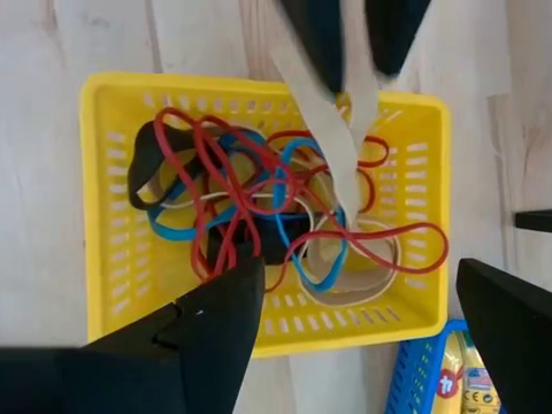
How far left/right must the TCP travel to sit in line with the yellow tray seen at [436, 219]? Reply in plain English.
The lateral shift required before the jaws line up with the yellow tray seen at [436, 219] is 4.3cm to the right.

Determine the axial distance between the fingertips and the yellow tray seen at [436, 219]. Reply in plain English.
The forward distance from the fingertips along the gripper's axis to the yellow tray seen at [436, 219] is 7.4cm.

